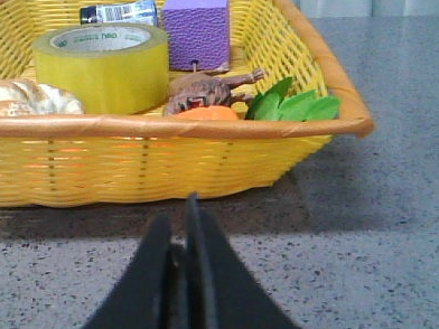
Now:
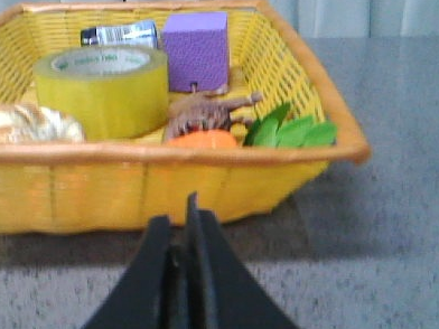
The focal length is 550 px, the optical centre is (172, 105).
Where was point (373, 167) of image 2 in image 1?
[375, 142]
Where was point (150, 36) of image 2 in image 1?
[150, 14]
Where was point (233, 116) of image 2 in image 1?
[234, 93]
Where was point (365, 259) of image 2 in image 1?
[367, 231]
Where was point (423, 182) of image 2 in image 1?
[426, 158]
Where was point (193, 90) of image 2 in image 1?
[193, 68]
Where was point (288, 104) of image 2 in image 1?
[290, 80]
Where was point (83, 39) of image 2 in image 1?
[82, 18]
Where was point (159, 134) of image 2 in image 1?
[159, 111]
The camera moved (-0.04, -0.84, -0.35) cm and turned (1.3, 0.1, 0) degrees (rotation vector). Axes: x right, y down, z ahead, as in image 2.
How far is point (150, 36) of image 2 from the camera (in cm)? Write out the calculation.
Same point in image 1: (150, 14)
Lens distortion: small
Corrected for the turn = (150, 14) rotated by (-1.3, -0.1, 0) degrees = (149, 27)
Disparity in y = 27 - 36 = -9 px, too small to triangulate
Depth by eye ≈ 56.6 cm
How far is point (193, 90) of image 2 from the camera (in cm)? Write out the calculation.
Same point in image 1: (193, 68)
Lens distortion: small
Corrected for the turn = (193, 68) rotated by (-1.3, -0.1, 0) degrees = (192, 81)
Disparity in y = 81 - 90 = -9 px, too small to triangulate
Depth by eye ≈ 52.3 cm
